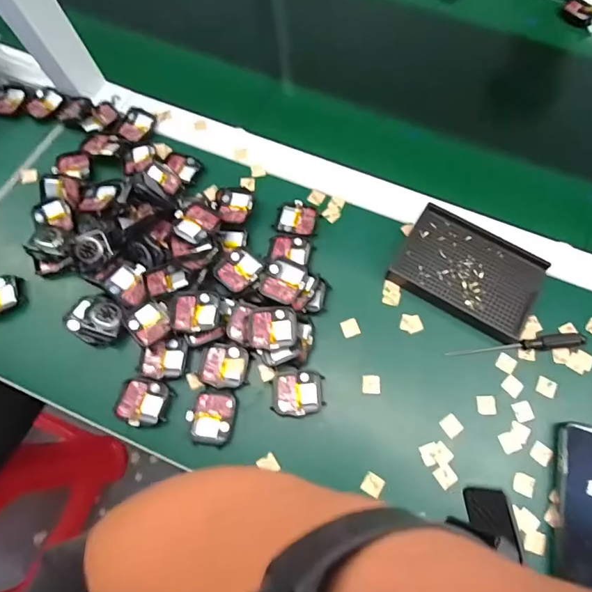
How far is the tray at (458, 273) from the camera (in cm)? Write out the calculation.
Opposite edges: (403, 242), (533, 307)
Real span across the line of sight ≈ 14.6 cm
Apparent span = sqrt((533 - 403)^2 + (307 - 242)^2) = 145 px
Focal length ≈ 410 px
Distance = focal length * real span / apparent span = 410 * 14.6 / 145 = 41.3 cm
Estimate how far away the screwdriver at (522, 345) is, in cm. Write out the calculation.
Opposite edges: (447, 352), (586, 341)
Real span across the line of sight ≈ 13.0 cm
Apparent span = sqrt((586 - 447)^2 + (352 - 341)^2) = 139 px
Distance = focal length * real span / apparent span = 410 * 13.0 / 139 = 38.3 cm
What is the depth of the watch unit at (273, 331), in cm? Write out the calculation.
Opposite edges: (248, 329), (298, 329)
Real span across the line of sight ≈ 4.5 cm
Apparent span = 298 - 248 = 50 px
Distance = focal length * real span / apparent span = 410 * 4.5 / 50 = 36.9 cm
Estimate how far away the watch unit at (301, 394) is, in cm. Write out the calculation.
Opposite edges: (271, 396), (323, 396)
Real span across the line of sight ≈ 4.6 cm
Apparent span = 323 - 271 = 52 px
Distance = focal length * real span / apparent span = 410 * 4.6 / 52 = 36.3 cm
